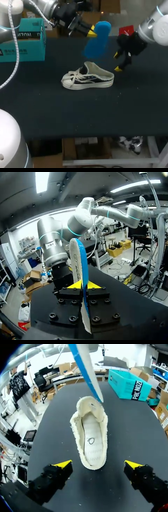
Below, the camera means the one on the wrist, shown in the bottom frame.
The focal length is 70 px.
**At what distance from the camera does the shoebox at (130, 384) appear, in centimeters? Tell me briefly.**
The camera is separated from the shoebox at (130, 384) by 29.9 cm.

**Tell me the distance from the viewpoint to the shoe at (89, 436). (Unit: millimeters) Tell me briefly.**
The shoe at (89, 436) is at a depth of 252 mm.

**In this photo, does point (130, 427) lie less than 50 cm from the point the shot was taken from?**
yes

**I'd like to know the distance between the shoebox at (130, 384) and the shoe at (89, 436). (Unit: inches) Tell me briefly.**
Taking depth into account, the shoebox at (130, 384) and the shoe at (89, 436) are 14.5 in apart.

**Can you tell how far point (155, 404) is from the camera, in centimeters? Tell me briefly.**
The camera is separated from point (155, 404) by 90.6 cm.

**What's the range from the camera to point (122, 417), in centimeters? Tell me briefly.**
The distance from the camera to point (122, 417) is 29.8 cm.

